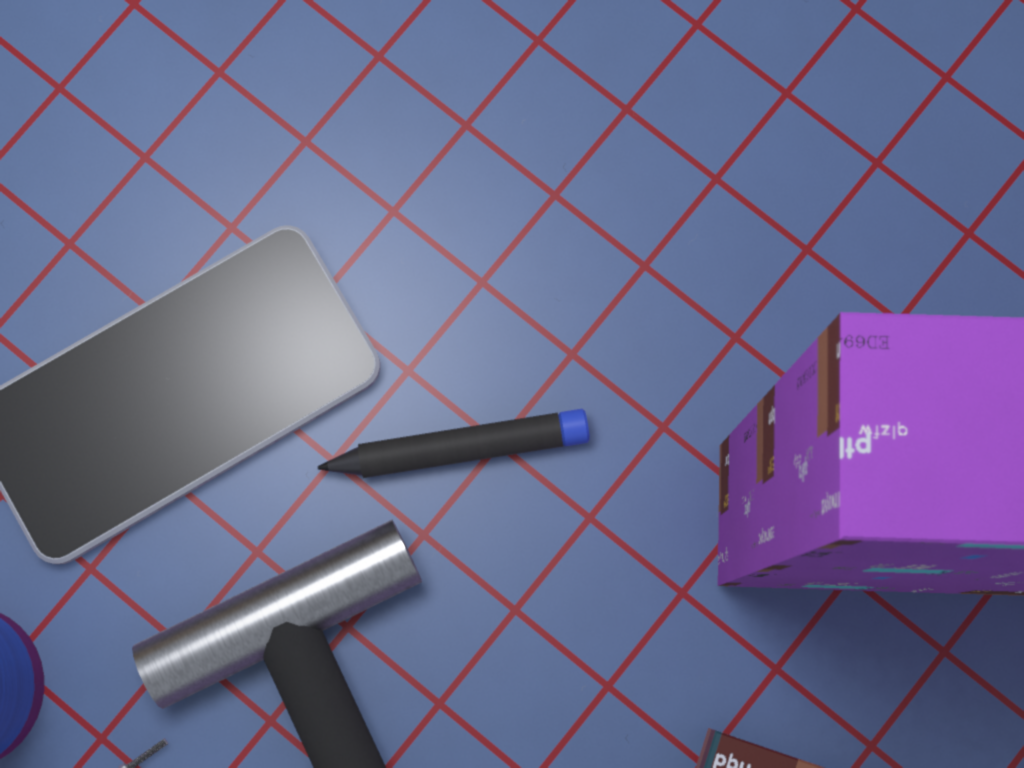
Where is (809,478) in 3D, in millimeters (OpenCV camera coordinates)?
(80, 25, 475)

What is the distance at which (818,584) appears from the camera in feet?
2.15

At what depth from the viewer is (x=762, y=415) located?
1.890 feet

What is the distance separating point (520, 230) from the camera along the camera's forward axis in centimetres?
72.0

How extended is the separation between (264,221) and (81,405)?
0.10 metres

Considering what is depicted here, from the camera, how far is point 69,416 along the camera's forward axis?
2.299 ft

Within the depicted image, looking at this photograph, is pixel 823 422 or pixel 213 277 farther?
pixel 213 277

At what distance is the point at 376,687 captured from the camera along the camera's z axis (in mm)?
692

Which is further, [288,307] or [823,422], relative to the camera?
[288,307]

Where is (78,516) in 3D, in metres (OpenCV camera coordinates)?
(-0.170, 0.052, 0.695)

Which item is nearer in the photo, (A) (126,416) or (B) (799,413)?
(B) (799,413)

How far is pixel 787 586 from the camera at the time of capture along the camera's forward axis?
2.234 ft

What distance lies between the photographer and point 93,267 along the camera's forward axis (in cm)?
71.9

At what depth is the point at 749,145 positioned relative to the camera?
0.72 meters

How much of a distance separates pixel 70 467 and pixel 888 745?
1.105ft

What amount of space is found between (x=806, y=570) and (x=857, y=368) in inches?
5.84

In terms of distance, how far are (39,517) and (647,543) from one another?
23.9 centimetres
